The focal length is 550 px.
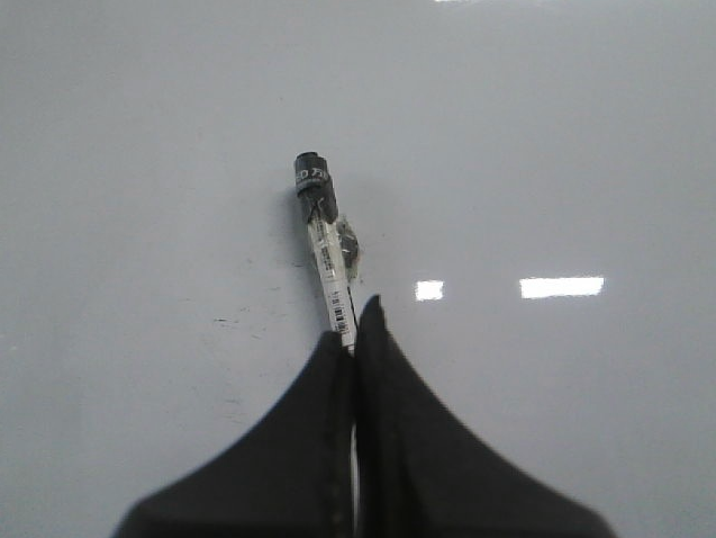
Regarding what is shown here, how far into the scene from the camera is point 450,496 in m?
0.064

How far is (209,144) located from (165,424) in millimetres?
167

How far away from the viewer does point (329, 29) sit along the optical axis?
341mm

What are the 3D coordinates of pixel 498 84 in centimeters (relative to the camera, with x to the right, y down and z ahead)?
(8.8, -11.5, 34.0)

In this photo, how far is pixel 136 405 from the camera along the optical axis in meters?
0.323

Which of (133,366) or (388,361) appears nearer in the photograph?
(388,361)

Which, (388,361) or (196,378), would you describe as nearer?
(388,361)

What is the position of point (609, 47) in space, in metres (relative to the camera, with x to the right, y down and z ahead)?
(0.157, -0.138, 0.341)

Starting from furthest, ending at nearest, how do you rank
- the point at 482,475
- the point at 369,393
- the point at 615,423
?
the point at 615,423
the point at 369,393
the point at 482,475

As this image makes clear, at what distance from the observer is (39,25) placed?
335mm

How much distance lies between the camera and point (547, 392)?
321 mm

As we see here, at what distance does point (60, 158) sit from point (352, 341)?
20.7 cm

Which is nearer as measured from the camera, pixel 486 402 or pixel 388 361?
pixel 388 361

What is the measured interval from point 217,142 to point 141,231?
7.1 cm

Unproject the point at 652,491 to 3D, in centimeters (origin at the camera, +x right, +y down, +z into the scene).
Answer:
(16.2, 12.2, 31.1)

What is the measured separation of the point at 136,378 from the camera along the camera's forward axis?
1.063 ft

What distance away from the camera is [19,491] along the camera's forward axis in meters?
0.311

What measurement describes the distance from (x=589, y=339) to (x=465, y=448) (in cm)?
27.5

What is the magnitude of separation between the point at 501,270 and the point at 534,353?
5.1 centimetres

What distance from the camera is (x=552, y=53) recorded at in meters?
0.341

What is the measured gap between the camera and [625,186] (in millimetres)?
333

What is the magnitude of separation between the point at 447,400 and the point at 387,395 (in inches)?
9.53

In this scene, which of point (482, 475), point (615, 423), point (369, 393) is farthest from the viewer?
point (615, 423)
